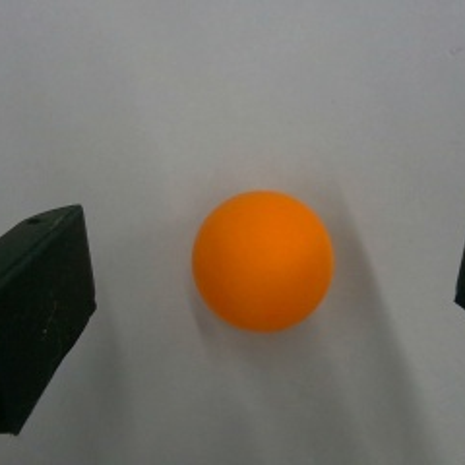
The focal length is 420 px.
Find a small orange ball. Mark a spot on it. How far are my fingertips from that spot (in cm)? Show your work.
Where the fingertips would meet: at (278, 256), depth ≈ 11.2 cm
Small orange ball: at (264, 260), depth ≈ 10.8 cm
Forward = object depth - fingertip depth = 10.8 - 11.2 = -0.4 cm
Right of the fingertips ≈ -0.4 cm
Down from the fingertips ≈ 0.1 cm
Total distance = √(forward² + right² + down²) = √((-0.4)² + (-0.4)² + 0.1²) = 0.6 cm
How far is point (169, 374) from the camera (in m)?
0.137
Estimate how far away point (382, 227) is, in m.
0.144
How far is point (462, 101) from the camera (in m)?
0.151
